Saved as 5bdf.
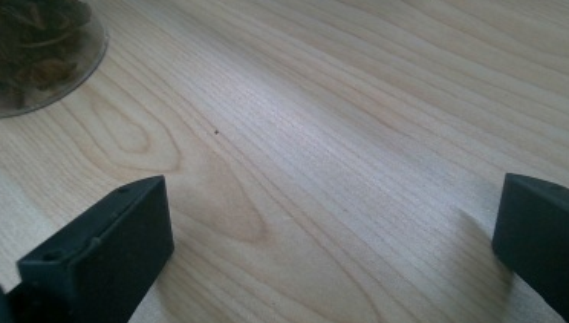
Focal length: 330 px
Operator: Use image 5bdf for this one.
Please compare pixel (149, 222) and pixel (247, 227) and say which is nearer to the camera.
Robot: Pixel (149, 222).
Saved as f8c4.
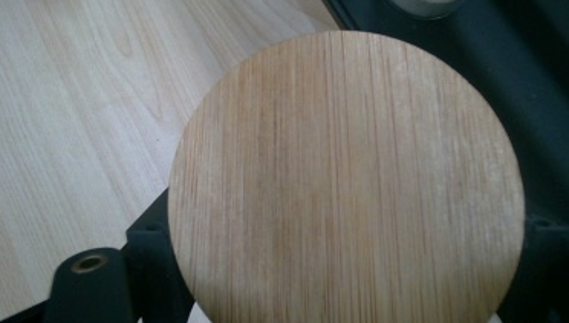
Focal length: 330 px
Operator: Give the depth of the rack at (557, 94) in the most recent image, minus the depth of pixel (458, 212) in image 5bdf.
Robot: 4.1 inches.
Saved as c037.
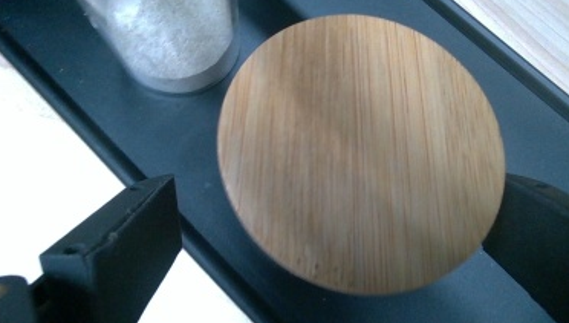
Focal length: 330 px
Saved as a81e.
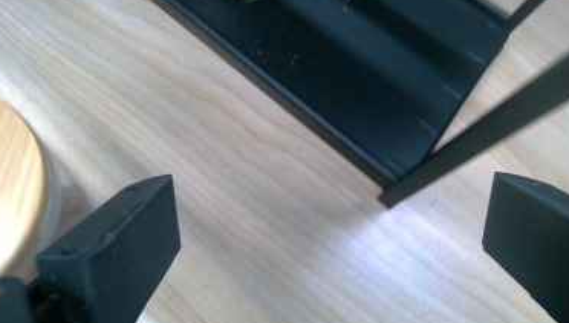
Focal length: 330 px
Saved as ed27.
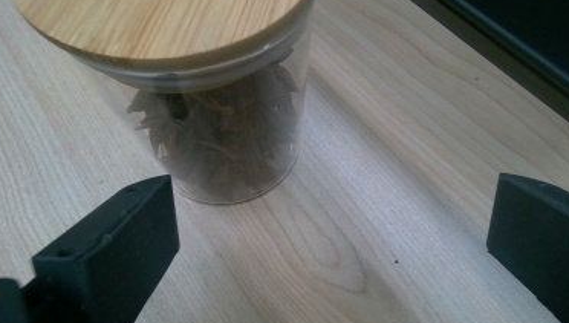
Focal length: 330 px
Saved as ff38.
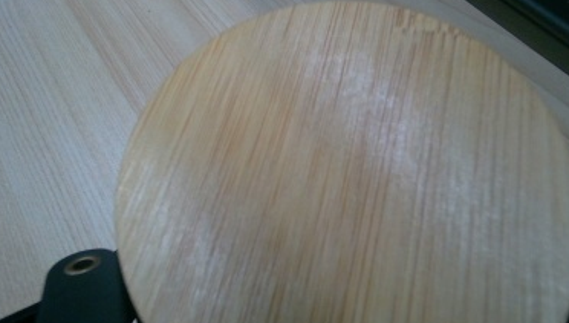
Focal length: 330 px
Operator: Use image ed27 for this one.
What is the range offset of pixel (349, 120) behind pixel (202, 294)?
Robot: Approximately 1.3 inches.
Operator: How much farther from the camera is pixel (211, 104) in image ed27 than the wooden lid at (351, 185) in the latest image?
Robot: 1.3 inches.
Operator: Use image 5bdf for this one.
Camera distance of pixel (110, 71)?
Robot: Approximately 5.1 inches.
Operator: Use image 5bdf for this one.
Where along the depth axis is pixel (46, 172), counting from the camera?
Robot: Approximately 4.4 inches.
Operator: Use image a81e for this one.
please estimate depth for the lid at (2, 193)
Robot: Approximately 3.1 inches.
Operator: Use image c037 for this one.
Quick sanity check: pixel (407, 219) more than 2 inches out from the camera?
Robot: Yep.
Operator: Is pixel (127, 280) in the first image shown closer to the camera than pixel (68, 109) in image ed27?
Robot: Yep.
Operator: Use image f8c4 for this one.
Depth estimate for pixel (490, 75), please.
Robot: Approximately 8.0 inches.
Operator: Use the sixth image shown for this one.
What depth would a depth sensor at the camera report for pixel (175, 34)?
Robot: Approximately 7.1 inches.
